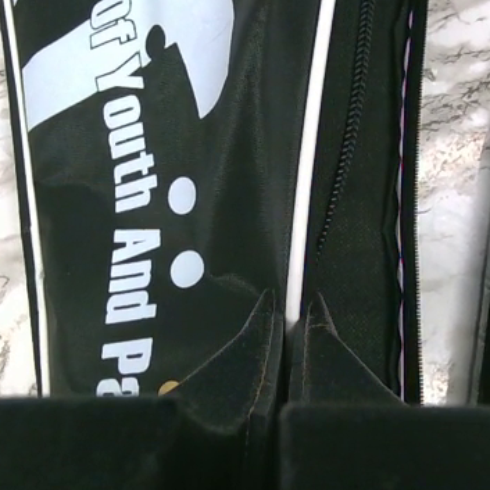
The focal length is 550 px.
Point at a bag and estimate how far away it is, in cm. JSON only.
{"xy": [214, 53], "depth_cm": 17.6}
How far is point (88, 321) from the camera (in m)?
0.201
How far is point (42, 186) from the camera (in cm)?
22.6
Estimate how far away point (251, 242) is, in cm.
15.9
